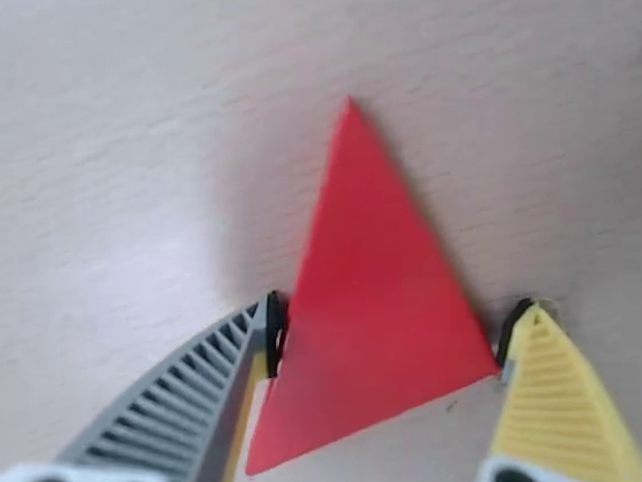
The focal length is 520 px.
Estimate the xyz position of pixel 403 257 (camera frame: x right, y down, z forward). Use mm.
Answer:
(18, 4, 115)

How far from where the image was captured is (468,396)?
13.5 centimetres

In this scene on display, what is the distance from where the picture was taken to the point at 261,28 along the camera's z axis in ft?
0.33

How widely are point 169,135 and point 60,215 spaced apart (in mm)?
33

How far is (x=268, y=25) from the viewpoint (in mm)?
100

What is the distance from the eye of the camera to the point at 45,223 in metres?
0.12

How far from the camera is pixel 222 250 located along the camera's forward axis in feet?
0.39

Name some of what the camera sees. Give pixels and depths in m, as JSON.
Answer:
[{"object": "red triangle", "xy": [371, 298], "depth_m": 0.119}]

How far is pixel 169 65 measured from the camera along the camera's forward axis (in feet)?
0.34

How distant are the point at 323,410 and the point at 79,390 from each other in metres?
0.06

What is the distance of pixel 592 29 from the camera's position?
99mm

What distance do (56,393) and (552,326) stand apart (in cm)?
12.2

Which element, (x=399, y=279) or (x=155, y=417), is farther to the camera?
(x=399, y=279)

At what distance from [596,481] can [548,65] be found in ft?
0.24

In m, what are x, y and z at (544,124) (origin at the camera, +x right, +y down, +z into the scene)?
(0.045, -0.024, 0.107)

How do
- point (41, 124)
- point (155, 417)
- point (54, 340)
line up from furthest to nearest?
1. point (54, 340)
2. point (41, 124)
3. point (155, 417)

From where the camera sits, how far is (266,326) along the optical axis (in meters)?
0.11

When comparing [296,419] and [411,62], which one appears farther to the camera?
[296,419]
